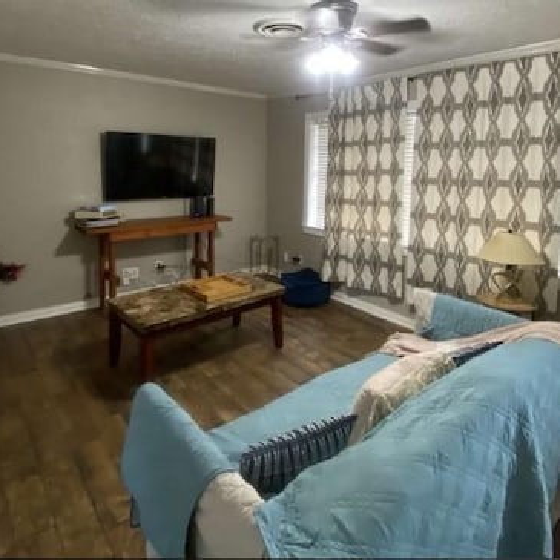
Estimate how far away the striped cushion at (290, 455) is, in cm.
123.3
